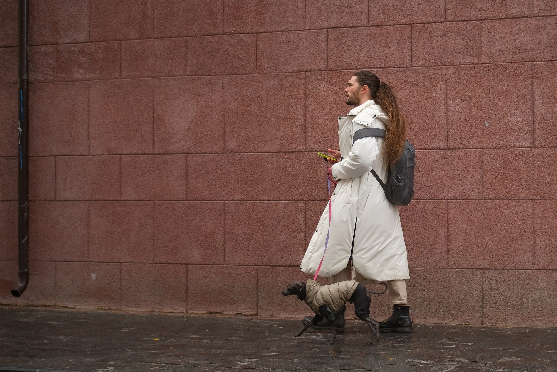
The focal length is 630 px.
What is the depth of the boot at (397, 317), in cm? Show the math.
Edges: (378, 323), (412, 323)
Real span ≈ 23.1 cm
Span in the image = 412 - 378 = 34 px
Distance from the camera = focal length · real span / span in the image = 630 · 23.1 / 34 = 428.0 cm
